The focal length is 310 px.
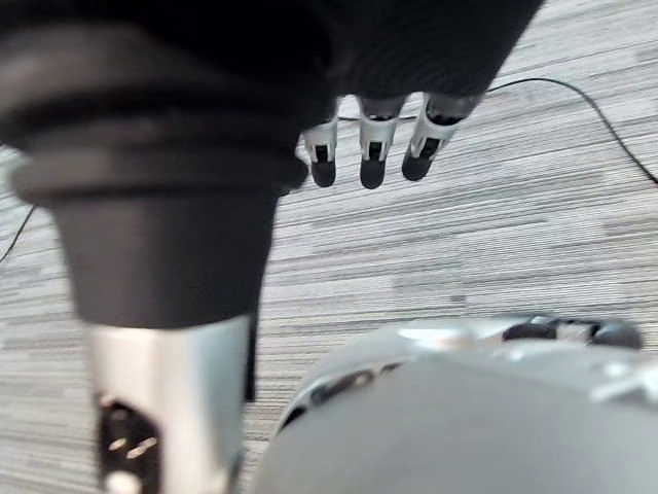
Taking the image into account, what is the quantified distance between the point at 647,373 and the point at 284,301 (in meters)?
0.530

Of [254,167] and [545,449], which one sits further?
[545,449]

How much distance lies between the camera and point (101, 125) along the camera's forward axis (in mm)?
68

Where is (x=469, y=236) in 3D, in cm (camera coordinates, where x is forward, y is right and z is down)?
(56.0, 27.0, -4.1)

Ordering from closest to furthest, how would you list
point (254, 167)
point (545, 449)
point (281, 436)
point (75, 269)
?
point (254, 167) → point (75, 269) → point (545, 449) → point (281, 436)

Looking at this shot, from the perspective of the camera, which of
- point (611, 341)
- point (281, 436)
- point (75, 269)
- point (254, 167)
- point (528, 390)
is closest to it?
point (254, 167)

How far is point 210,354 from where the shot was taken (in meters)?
0.087

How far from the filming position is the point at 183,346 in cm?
8.4

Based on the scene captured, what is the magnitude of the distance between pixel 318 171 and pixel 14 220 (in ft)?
4.284

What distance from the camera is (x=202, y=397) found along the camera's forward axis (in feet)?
0.287

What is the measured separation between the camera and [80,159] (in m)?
0.070

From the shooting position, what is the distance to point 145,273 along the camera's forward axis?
7.8cm

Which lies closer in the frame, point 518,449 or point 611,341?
point 518,449

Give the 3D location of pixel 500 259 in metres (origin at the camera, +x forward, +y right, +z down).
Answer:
(0.537, 0.312, 0.002)

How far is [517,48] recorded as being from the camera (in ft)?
2.004

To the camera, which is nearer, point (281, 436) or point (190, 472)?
point (190, 472)

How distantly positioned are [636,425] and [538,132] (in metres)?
0.580

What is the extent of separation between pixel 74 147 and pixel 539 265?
2.020 ft

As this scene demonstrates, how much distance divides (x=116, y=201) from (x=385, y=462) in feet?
0.533

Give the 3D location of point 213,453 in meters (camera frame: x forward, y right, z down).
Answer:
(0.090, -0.031, 0.057)

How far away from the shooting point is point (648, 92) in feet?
1.713

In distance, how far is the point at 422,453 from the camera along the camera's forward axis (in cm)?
15.3

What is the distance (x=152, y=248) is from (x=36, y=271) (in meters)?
1.153
